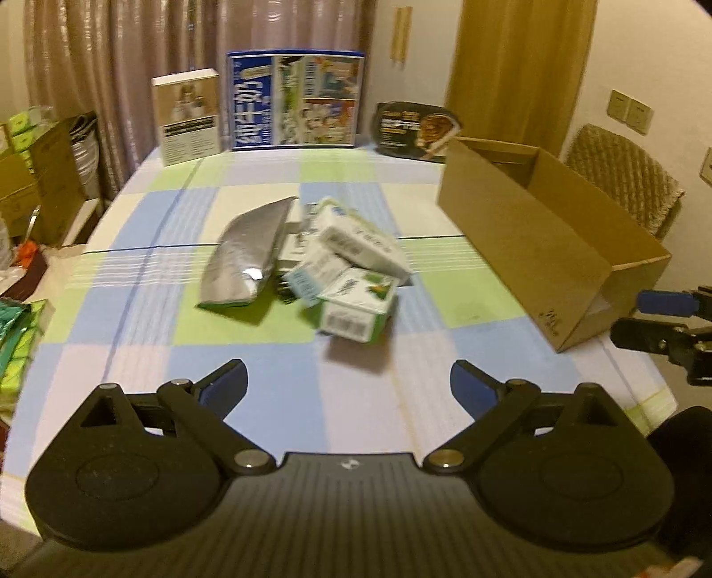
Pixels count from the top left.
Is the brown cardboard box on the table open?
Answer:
Yes, it's open.
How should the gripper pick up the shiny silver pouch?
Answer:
Gently, by pinching an edge.
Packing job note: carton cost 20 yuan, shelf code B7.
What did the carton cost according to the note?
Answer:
The carton cost 20 yuan.
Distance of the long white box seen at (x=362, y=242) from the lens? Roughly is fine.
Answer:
0.35m
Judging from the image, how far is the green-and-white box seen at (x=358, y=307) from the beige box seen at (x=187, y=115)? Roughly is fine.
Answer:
0.57m
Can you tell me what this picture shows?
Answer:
A robot gripper faces a table with a checked cloth, holding a pile of small boxes and a silver pouch, an open cardboard box and some other packages.
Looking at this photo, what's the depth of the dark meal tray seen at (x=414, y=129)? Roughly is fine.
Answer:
0.67m
